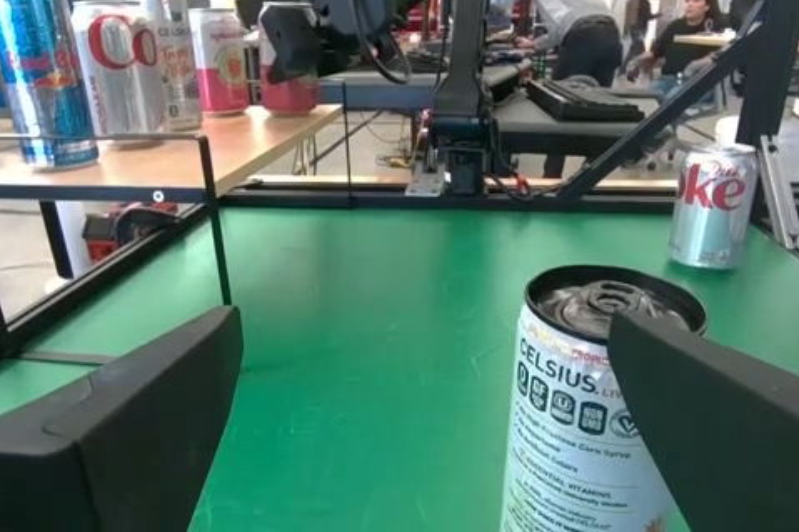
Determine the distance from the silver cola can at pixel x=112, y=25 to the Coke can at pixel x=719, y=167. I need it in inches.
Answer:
22.1 inches
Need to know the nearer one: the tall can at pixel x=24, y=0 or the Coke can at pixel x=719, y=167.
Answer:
the tall can
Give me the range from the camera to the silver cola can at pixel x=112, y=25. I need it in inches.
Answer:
17.3 inches
